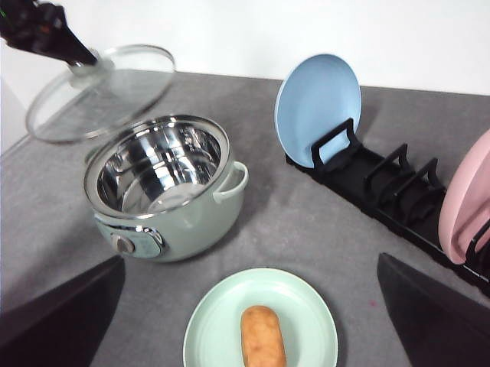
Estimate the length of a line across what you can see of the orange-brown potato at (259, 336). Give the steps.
Physical size ≈ 4.9 cm
Endpoints: (241, 336), (281, 336)
Size in the image = 281 − 241 = 40 px
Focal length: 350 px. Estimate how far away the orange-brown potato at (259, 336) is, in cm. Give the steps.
Depth = focal length × physical size / size in the image = 350 × 4.9 / 40 = 42.9 cm
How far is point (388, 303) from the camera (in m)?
0.102
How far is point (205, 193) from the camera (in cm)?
49.7
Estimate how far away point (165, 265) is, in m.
0.577
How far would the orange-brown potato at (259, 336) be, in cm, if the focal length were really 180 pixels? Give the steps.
Depth = focal length × physical size / size in the image = 180 × 4.9 / 40 = 22.1 cm
